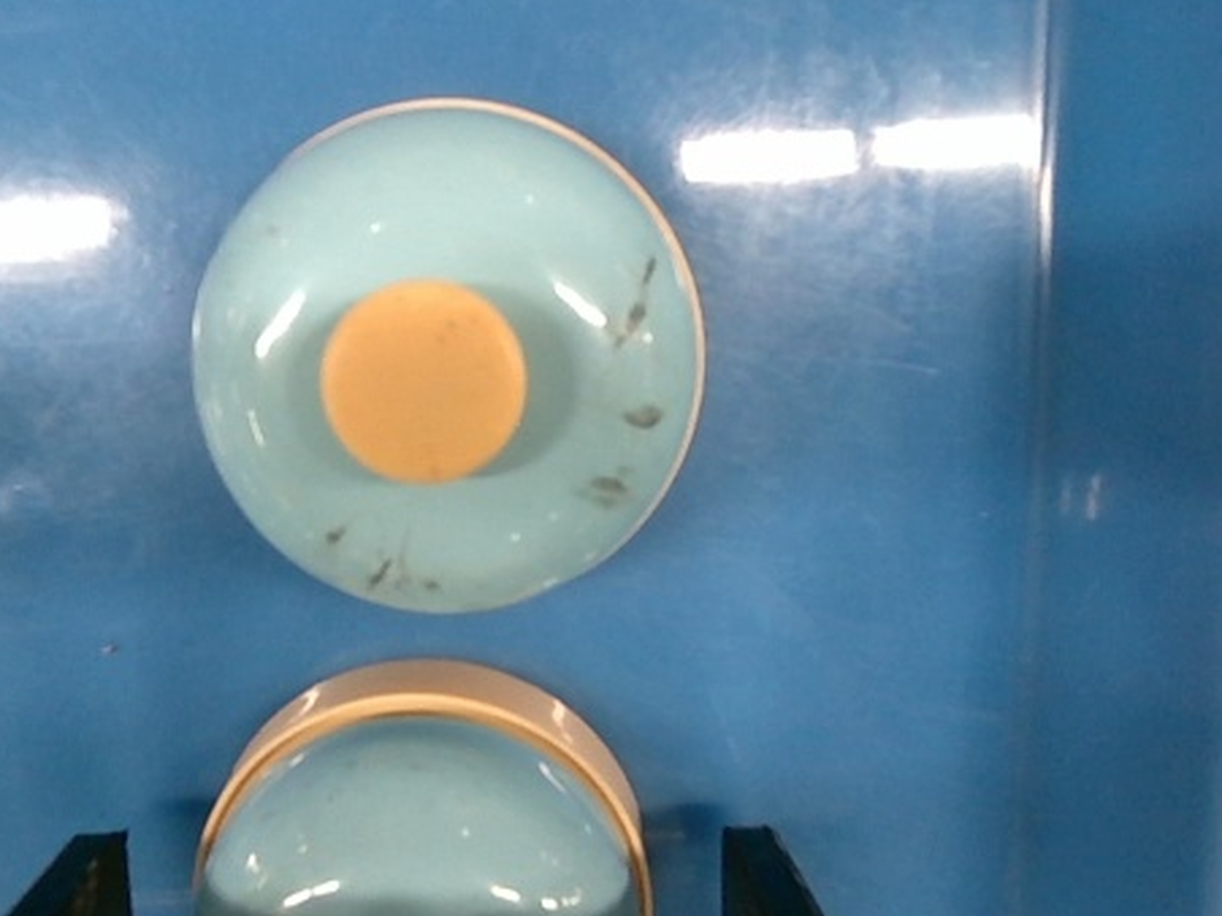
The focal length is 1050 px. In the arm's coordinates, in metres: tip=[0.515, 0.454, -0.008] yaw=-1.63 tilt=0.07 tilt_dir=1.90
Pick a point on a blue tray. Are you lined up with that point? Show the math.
Blue tray: at (979, 101)
Where the gripper would land: (424, 852)
Offset right in the picture ≈ 0.076 m
Offset up in the picture ≈ 0.110 m
Picture right, in the arm's axes = (cos(yaw), sin(yaw)) = (cos(-1.63), sin(-1.63)) = (-0.059, -0.998)
Picture up, in the arm's axes = (-sin(yaw), cos(yaw)) = (0.998, -0.059)
Move = offset right × picture right + offset up × picture up = 0.076 × (-0.059, -0.998) + 0.110 × (0.998, -0.059) = (0.105, -0.082) m
Target = tip + move = (0.515, 0.454) + (0.105, -0.082) = (0.620, 0.372) m
Length of the move = √(0.105² + (-0.082)²) = 0.133 m
Lined up (within 0.02 m)? 0.133 ≥ 0.02, so no
